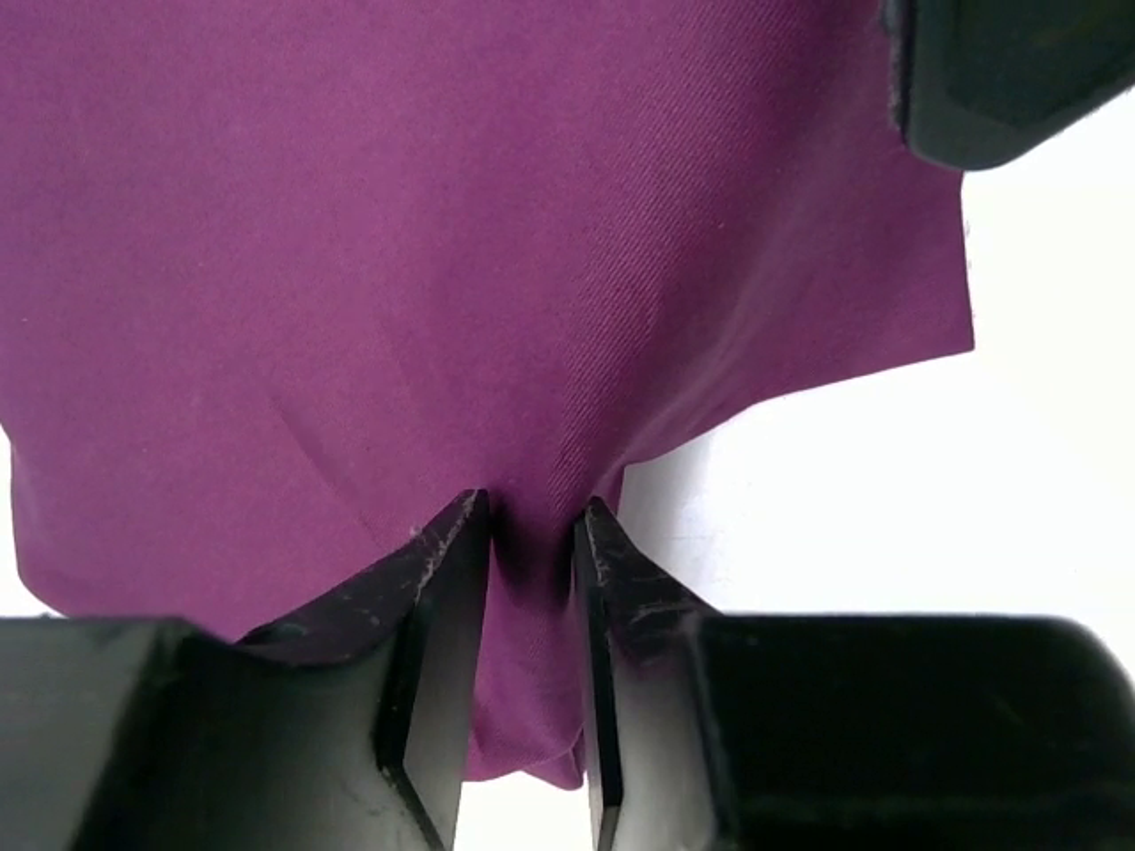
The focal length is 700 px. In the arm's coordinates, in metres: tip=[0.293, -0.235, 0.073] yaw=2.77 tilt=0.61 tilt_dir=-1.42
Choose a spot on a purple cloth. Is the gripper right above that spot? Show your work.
Purple cloth: pixel (348, 265)
Going straight down, the gripper lands at: (529, 510)
Gap right in the image ~ -0.046 m
Gap up in the image ~ 0.049 m
Image right, in the arm's axes = (cos(yaw), sin(yaw)) = (cos(2.77), sin(2.77)) = (-0.932, 0.363)
Image up, in the arm's axes = (-sin(yaw), cos(yaw)) = (-0.363, -0.932)
Move = gap right * image right + gap up * image up = -0.046 * (-0.932, 0.363) + 0.049 * (-0.363, -0.932) = (0.025, -0.062) m
Goal = tip + move = (0.293, -0.235) + (0.025, -0.062) = (0.318, -0.297) m
Length of the move = sqrt(0.025**2 + (-0.062)**2) = 0.067 m
Lined up (within 0.02 m)? 0.067 >= 0.02, so no
